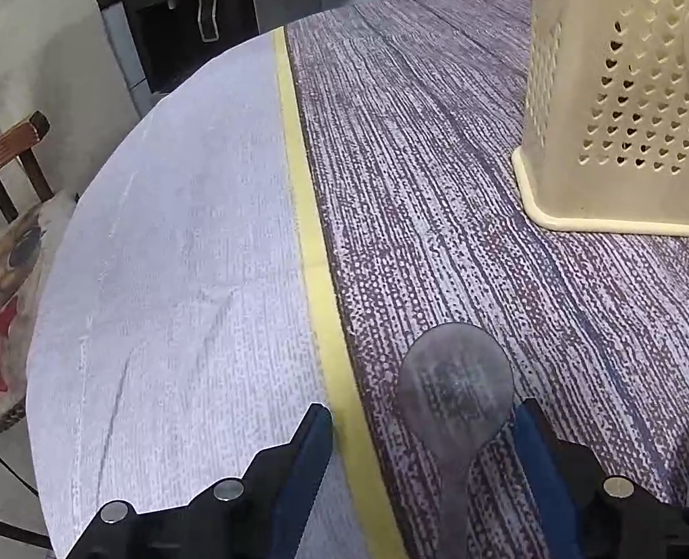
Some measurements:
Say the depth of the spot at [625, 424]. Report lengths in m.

0.107 m

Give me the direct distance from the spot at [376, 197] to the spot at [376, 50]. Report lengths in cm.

19.2 cm

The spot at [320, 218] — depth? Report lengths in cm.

18.8 cm

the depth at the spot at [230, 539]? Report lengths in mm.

63 mm

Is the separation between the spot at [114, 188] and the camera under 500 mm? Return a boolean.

true

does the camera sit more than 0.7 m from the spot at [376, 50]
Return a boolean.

false

